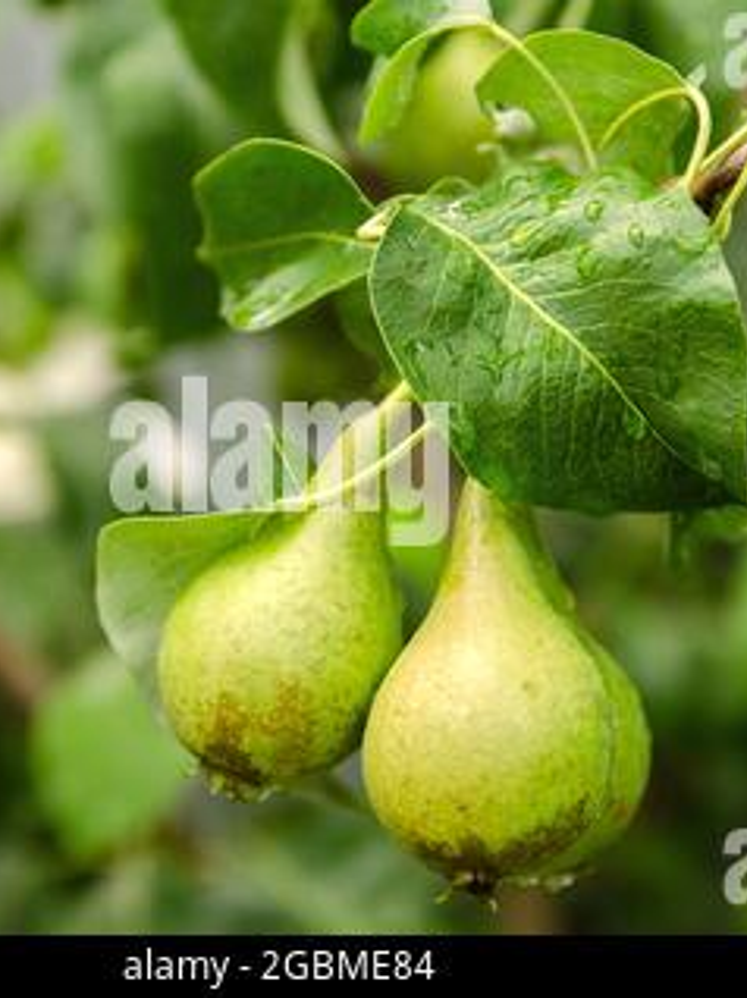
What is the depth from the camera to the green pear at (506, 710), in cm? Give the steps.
Edge pixels: (472, 480), (472, 886)
Real span across the line of sight ≈ 5.6 cm
Span in pixels = 886 − 480 = 406 px
Focal length ≈ 3800 px
Depth = focal length × real span ÷ span in pixels = 3800 × 5.6 ÷ 406 = 52.4 cm
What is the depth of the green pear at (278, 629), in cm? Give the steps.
Edge pixels: (365, 419), (239, 796)
Real span across the line of sight ≈ 5.7 cm
Span in pixels = √((365 − 239)² + (796 − 419)²) = 397 px
Depth = focal length × real span ÷ span in pixels = 3800 × 5.7 ÷ 397 = 54.6 cm
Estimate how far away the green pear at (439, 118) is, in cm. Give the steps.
Edge pixels: (451, 33), (451, 178)
Real span across the line of sight ≈ 2.4 cm
Span in pixels = 178 − 33 = 145 px
Depth = focal length × real span ÷ span in pixels = 3800 × 2.4 ÷ 145 = 62.9 cm
